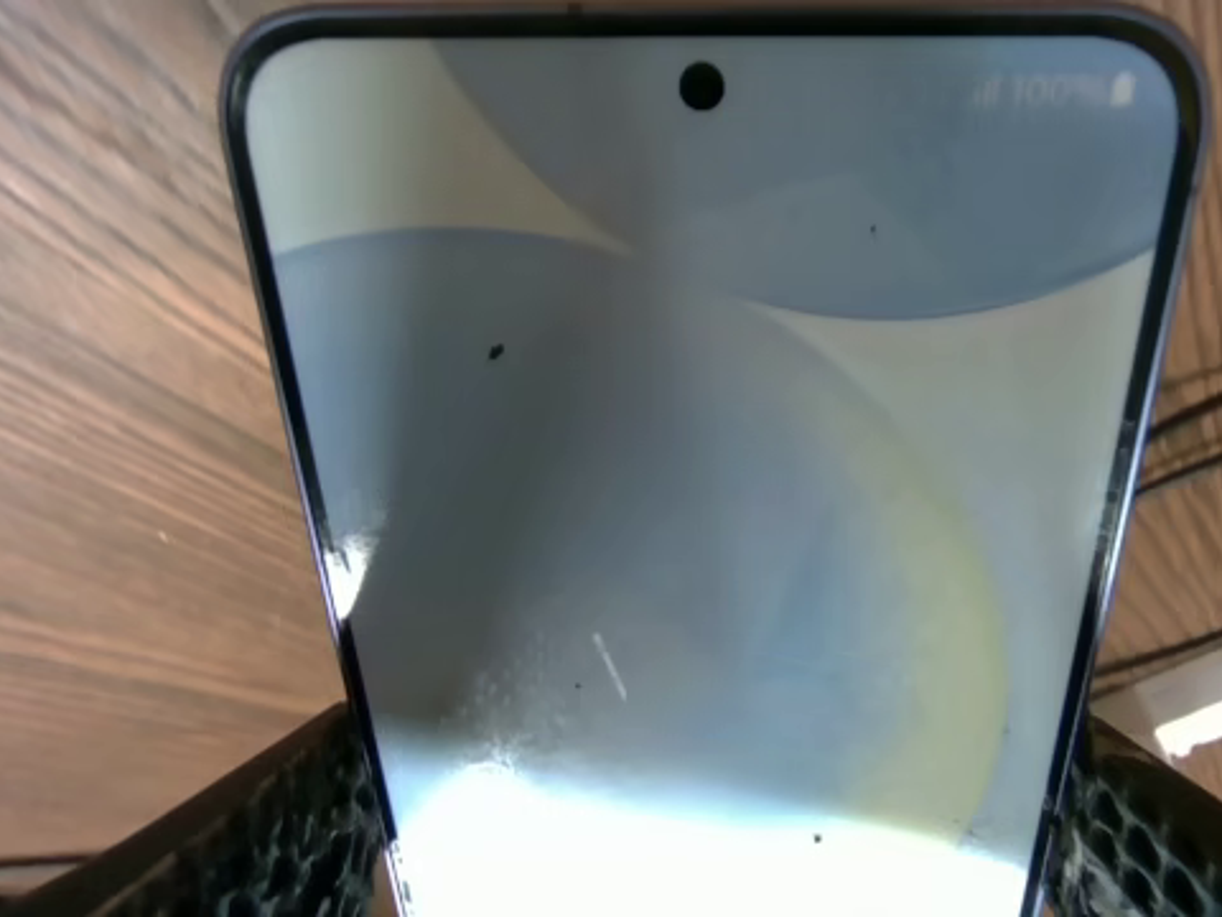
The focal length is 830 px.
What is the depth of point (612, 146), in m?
0.065
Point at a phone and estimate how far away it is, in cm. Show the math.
Pixel: (714, 271)
Endpoints: (295, 458), (1136, 466)
Span in pixels = sqrt((1136 - 295)**2 + (466 - 458)**2) = 841 px
Real span ~ 7.6 cm
Distance from the camera = focal length * real span / span in pixels = 830 * 7.6 / 841 = 7.5 cm
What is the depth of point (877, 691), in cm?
8.4
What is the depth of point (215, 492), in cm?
19.3
